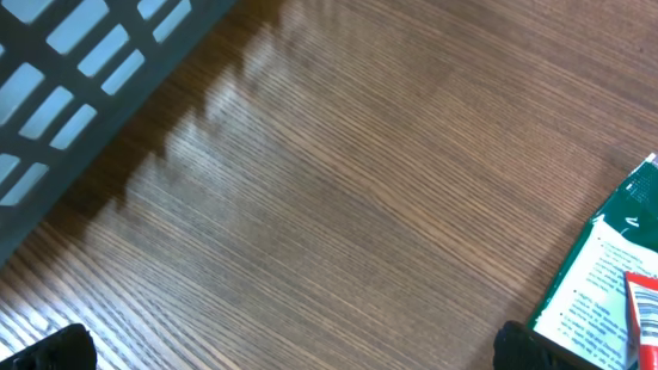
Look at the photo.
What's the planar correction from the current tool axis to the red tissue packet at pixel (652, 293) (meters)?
Shift 0.185 m to the right and 0.055 m down.

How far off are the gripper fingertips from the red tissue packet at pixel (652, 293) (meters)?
Something like 0.212 m.

